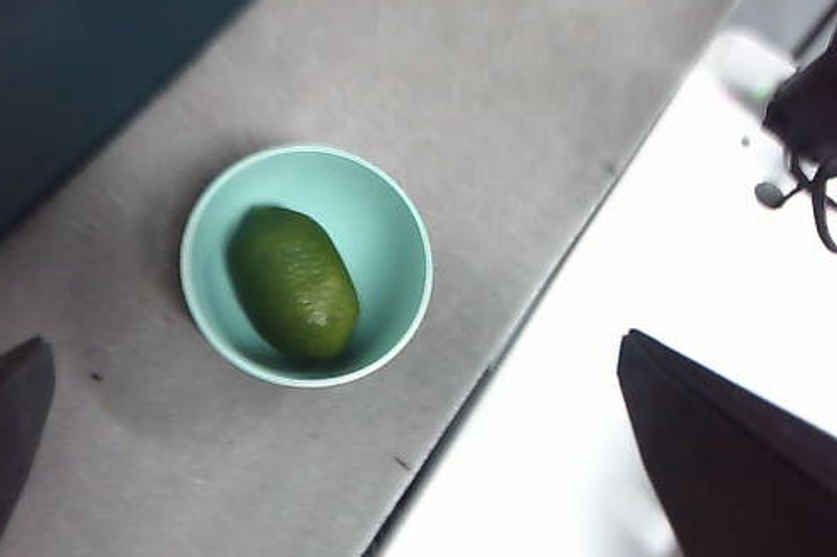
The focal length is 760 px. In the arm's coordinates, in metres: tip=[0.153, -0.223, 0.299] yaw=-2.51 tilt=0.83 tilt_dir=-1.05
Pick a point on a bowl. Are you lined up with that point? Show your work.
Bowl: pixel (394, 222)
Going straight down, the gripper lands at: (276, 490)
Offset right in the picture: about 0.055 m
Offset up in the picture: about 0.124 m
Picture right, in the arm's axes = (cos(yaw), sin(yaw)) = (cos(-2.51), sin(-2.51)) = (-0.807, -0.590)
Picture up, in the arm's axes = (-sin(yaw), cos(yaw)) = (0.590, -0.807)
Move = offset right * picture right + offset up * picture up = 0.055 * (-0.807, -0.590) + 0.124 * (0.590, -0.807) = (0.029, -0.133) m
Target = tip + move = (0.153, -0.223) + (0.029, -0.133) = (0.182, -0.356) m
Length of the move = sqrt(0.029^2 + (-0.133)^2) = 0.136 m
Lined up (within 0.02 m)? 0.136 >= 0.02, so no
